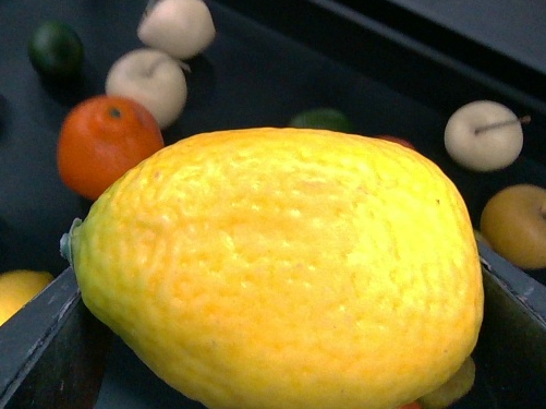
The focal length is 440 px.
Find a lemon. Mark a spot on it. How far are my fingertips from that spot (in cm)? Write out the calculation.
Where the fingertips would meet: pixel (281, 250), depth ≈ 10.0 cm
Lemon: pixel (280, 267), depth ≈ 6.5 cm
Forward = object depth - fingertip depth = 6.5 - 10.0 = -3.5 cm
Right of the fingertips ≈ -0.3 cm
Down from the fingertips ≈ -0.5 cm
Straight-line distance = √(forward² + right² + down²) = √((-3.5)² + (-0.3)² + (-0.5)²) = 3.5 cm
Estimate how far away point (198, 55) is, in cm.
61.7
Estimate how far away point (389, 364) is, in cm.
6.4
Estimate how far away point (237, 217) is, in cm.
6.8
